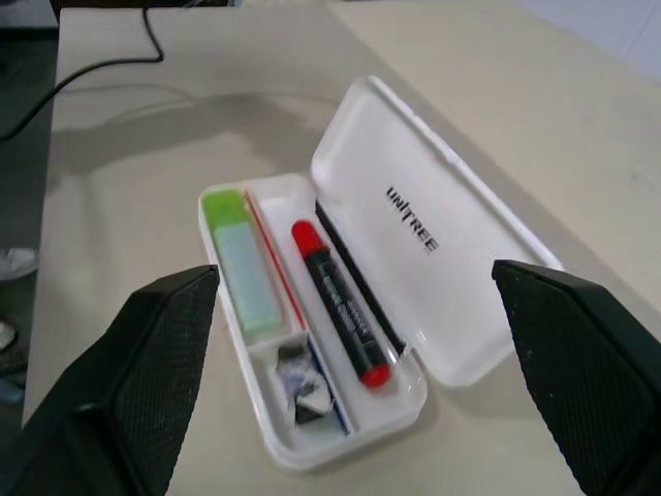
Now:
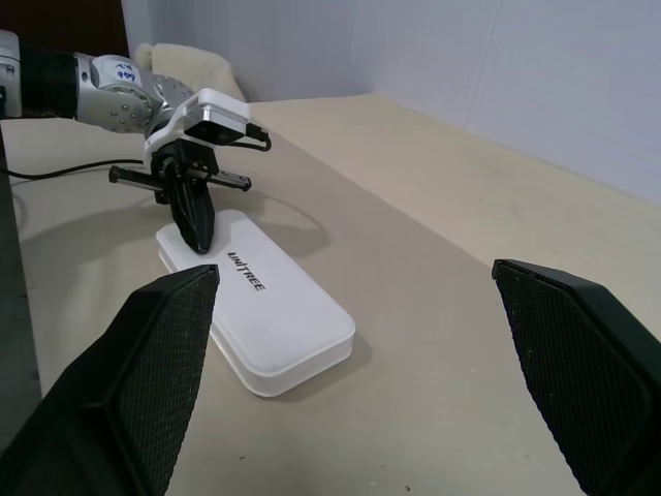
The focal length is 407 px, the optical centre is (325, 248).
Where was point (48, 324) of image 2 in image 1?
[56, 298]
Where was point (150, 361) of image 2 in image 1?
on the gripper
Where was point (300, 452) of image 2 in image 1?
out of view
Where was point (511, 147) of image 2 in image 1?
out of view
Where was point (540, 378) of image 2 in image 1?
on the gripper
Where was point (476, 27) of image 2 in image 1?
out of view
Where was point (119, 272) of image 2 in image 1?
[150, 231]
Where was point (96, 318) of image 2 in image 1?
[112, 297]
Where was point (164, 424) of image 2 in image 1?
on the gripper
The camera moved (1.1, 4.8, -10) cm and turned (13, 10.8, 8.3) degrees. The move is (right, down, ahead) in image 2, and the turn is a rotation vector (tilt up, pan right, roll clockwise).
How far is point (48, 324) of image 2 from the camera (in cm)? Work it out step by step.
In image 1: (56, 298)
Lens distortion: small
Corrected for the turn = (56, 298) rotated by (-13, -10.8, -8.3) degrees = (-78, 470)
Shift in y = 470 - 324 = 146 px
Pixels from centre = 470 - 248 = 222 px
Depth = (focal length * move down - pixels from centre * move ahead) / shift = (407 * 4.8 - 222 * (-10)) / 146 = (1953.6 - (-2220)) / 146 = 4173.6 / 146 = 28.6 cm
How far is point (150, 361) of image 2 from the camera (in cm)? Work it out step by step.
In image 1: it moves with the camera, so can't triangulate
Depth by eye ~ 6.5 cm
